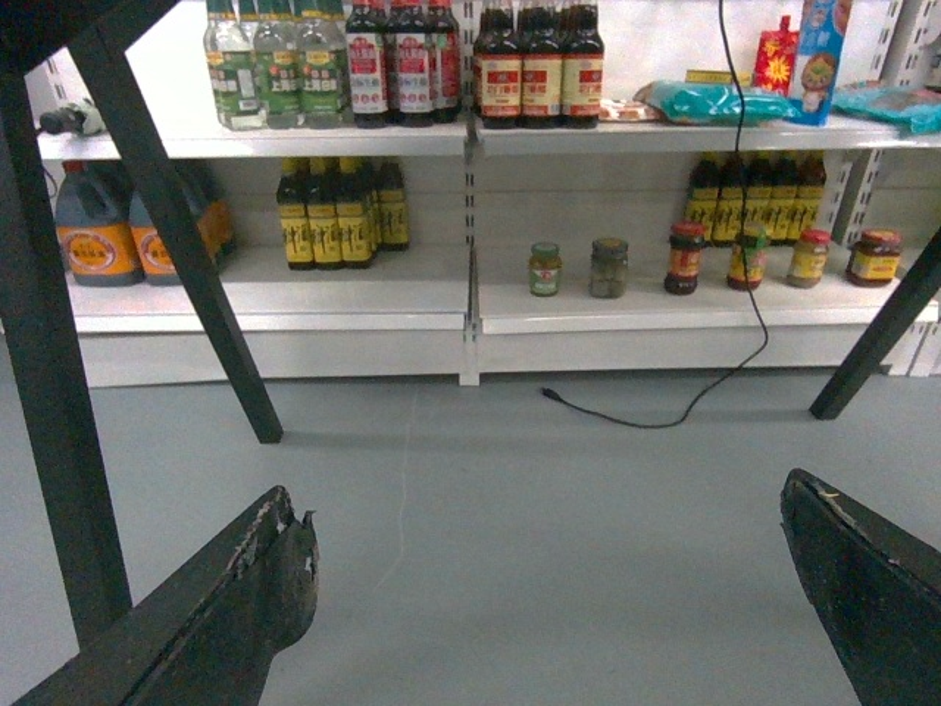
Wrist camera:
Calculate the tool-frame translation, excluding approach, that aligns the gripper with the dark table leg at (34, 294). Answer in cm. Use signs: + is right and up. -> -31.3, -9.7
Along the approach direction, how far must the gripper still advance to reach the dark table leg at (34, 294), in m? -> 0.300
